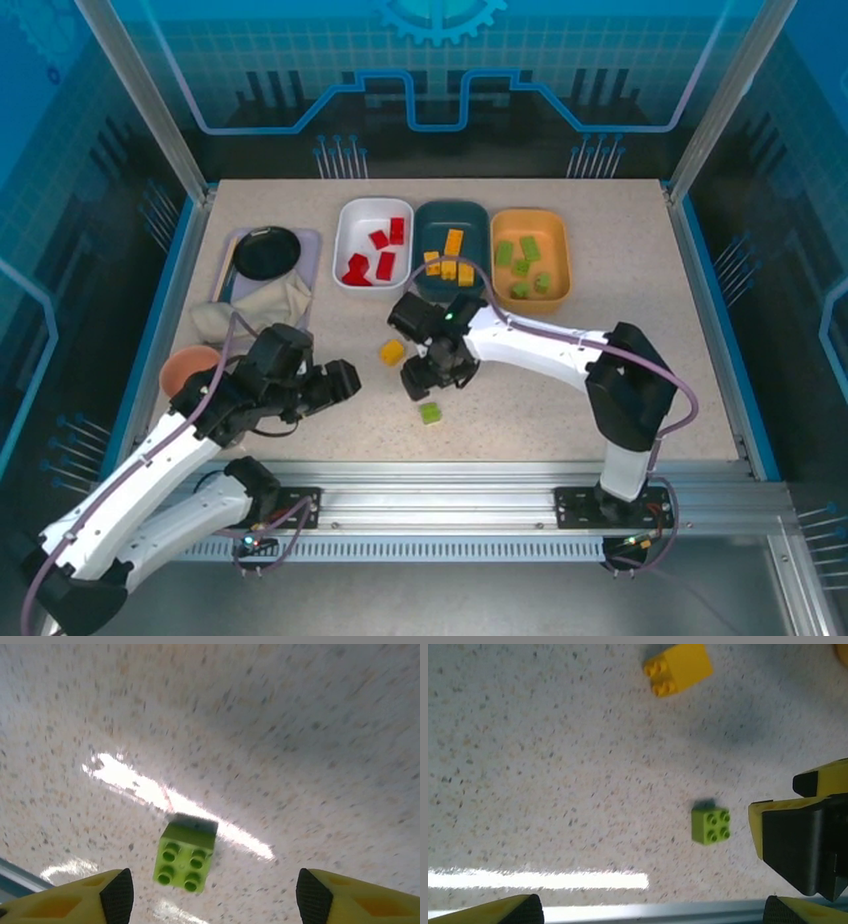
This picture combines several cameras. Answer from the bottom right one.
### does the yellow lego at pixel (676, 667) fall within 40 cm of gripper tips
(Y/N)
Y.

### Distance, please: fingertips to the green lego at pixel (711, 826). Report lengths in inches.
7.6

